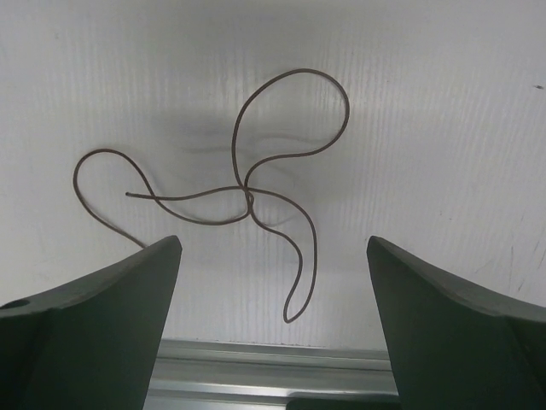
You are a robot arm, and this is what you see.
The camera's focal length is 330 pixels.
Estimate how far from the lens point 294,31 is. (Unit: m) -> about 0.169 m
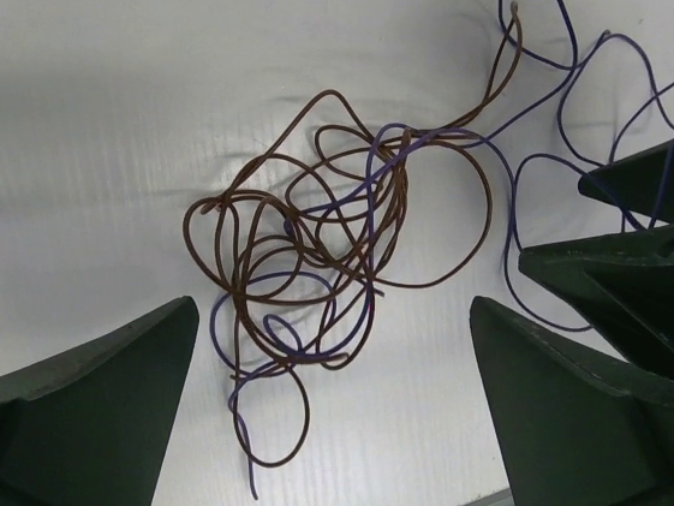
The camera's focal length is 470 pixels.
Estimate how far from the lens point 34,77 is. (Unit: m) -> about 0.163 m
